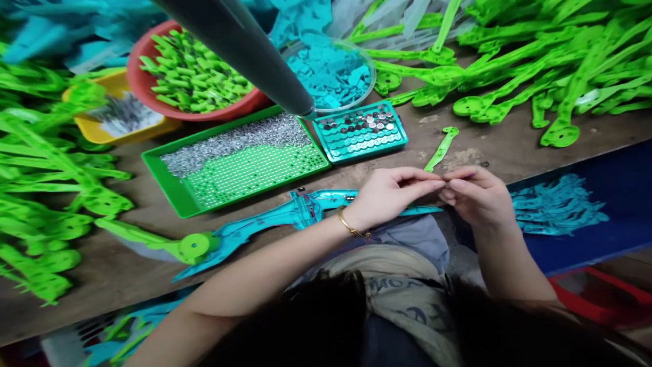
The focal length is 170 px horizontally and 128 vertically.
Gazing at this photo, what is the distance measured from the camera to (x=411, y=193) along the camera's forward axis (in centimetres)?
16.2

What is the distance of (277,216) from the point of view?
12.76 inches

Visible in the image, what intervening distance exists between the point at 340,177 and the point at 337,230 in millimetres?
144

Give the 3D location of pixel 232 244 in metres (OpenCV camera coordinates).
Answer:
(-0.144, 0.132, 0.344)

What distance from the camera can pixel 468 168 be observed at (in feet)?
0.511

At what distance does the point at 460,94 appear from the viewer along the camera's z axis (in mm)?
245

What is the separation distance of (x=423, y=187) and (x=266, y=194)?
0.271 metres

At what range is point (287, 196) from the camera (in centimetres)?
33.5

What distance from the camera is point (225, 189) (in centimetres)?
35.5

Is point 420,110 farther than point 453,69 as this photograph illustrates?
Yes

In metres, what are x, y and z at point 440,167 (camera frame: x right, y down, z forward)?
(0.197, -0.036, 0.252)

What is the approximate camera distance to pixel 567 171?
42.7 centimetres

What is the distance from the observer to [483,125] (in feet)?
0.755

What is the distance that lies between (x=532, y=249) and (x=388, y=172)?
29.58 inches

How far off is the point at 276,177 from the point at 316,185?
6.8 cm

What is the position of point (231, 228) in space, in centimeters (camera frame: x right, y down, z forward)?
(-14.7, 9.9, 34.8)

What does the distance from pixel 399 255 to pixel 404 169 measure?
262 mm

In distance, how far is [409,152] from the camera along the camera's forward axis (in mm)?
270

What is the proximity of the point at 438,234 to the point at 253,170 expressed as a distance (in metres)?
0.426
